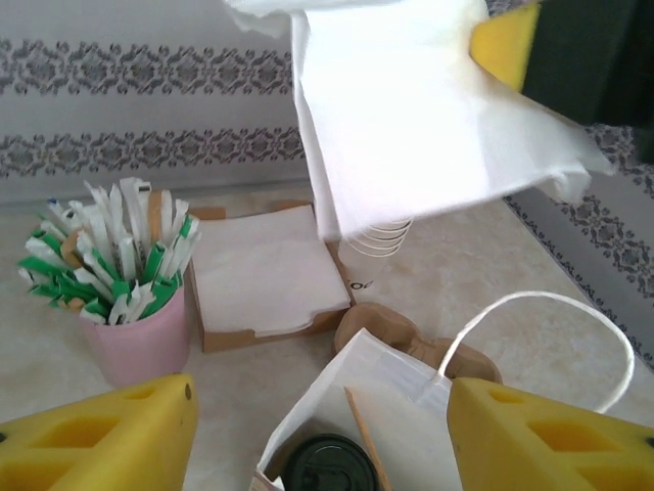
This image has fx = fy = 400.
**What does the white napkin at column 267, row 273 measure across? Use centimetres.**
19.6 centimetres

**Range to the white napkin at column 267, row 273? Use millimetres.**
567 millimetres

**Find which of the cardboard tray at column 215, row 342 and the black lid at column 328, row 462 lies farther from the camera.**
the cardboard tray

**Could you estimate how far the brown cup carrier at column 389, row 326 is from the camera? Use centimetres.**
53.3 centimetres

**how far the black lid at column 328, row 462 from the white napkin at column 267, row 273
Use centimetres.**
27.9 centimetres

